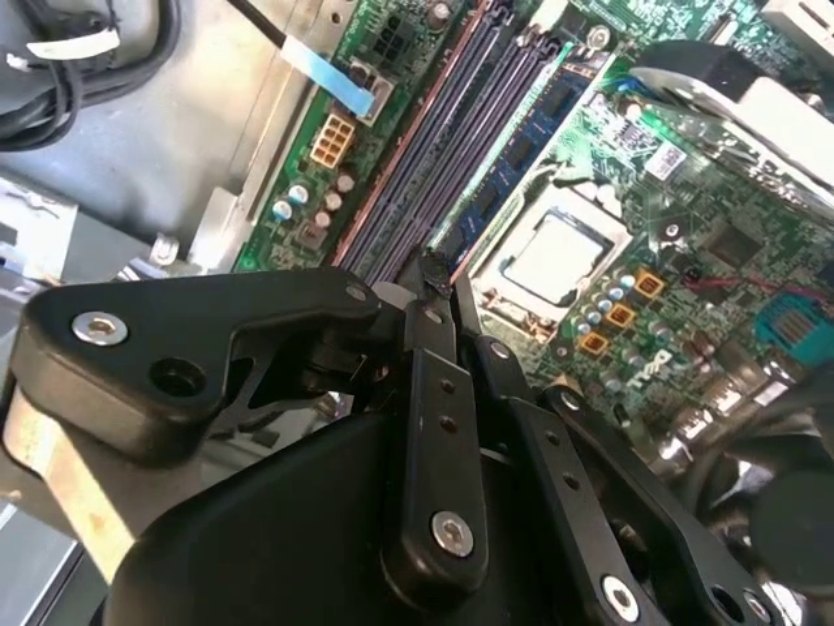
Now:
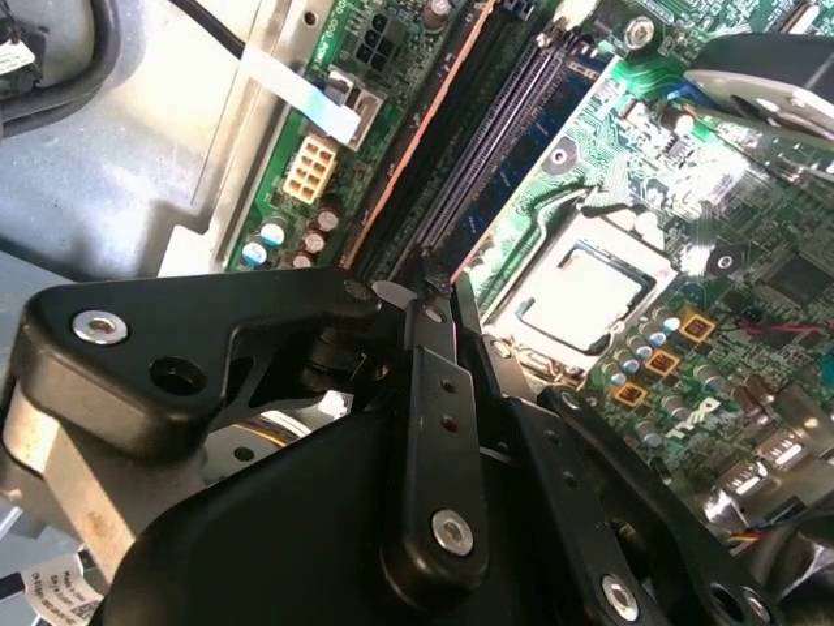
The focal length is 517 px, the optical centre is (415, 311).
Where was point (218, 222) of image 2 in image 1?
[250, 186]
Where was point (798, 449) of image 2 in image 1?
[737, 397]
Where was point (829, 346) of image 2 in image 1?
[760, 306]
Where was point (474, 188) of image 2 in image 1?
[465, 161]
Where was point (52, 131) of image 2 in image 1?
[115, 105]
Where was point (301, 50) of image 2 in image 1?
[328, 43]
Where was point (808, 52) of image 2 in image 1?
[703, 55]
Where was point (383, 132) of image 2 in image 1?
[393, 112]
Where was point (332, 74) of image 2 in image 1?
[354, 63]
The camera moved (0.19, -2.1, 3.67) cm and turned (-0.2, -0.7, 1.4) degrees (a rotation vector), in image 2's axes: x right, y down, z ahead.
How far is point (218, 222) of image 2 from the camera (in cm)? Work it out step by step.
In image 1: (250, 186)
Lens distortion: small
Without the rotation = (250, 186) rotated by (0.2, 0.7, -1.4) degrees = (254, 189)
Parallax in x = 254 - 218 = 36 px
Pixels from centre = 254 - 415 = -161 px
Depth = (focal length × move right - pixels from centre × move ahead) / parallax = (517 × 0.19 - (-161) × 3.67) / 36 = (98.23 - (-590.87)) / 36 = 689.1 / 36 = 19.1 cm
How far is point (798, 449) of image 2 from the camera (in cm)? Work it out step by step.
In image 1: (737, 397)
Lens distortion: small
Without the rotation = (737, 397) rotated by (0.2, 0.7, -1.4) degrees = (748, 388)
Parallax in y = 388 - 449 = -61 px
Pixels from centre = 388 - 311 = 77 px
Depth = (focal length × move down - pixels from centre × move ahead) / parallax = (517 × (-2.1) - 77 × 3.67) / (-61) = (-1085.7 - 282.59) / (-61) = -1368.29 / (-61) = 22.4 cm
